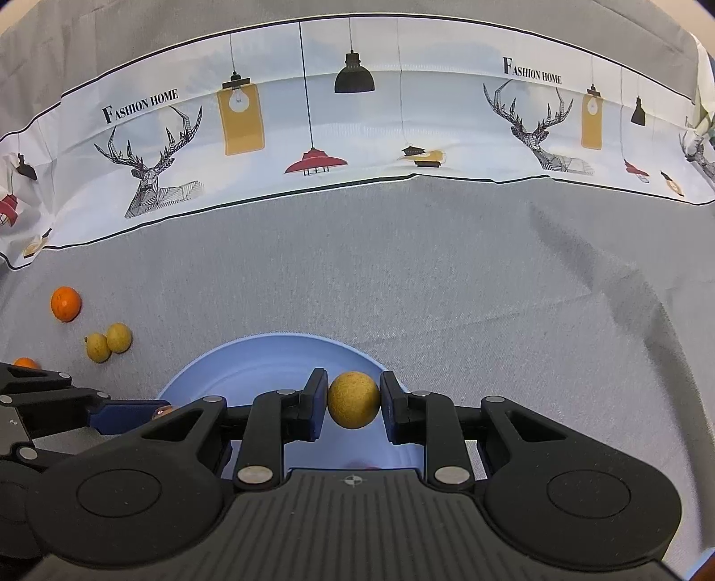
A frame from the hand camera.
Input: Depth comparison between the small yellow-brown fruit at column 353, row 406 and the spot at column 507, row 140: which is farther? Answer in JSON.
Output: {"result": "spot at column 507, row 140"}
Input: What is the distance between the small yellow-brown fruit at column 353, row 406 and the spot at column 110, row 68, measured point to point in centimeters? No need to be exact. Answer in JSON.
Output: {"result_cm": 55}
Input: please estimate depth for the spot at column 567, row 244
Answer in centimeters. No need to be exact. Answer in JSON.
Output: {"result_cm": 31}
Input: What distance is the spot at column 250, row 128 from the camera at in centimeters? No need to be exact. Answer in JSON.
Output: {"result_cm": 43}
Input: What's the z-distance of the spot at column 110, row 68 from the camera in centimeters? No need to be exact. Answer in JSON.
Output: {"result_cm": 30}
